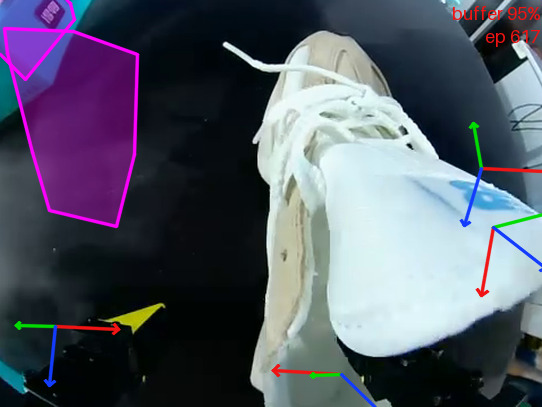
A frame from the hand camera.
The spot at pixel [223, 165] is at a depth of 18.2 centimeters.
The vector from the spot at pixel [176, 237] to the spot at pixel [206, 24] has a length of 22.5 centimeters.
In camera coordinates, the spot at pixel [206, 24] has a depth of 20.1 centimeters.
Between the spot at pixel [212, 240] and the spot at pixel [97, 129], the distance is 16.2 centimeters.
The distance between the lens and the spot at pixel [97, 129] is 18.2 centimeters.
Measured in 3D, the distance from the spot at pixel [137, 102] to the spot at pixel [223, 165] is 11.0 centimeters.
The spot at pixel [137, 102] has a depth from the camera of 18.6 centimeters.
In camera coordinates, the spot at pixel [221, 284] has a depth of 17.0 centimeters.
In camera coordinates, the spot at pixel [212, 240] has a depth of 17.4 centimeters.
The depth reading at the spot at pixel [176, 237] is 17.3 centimeters.
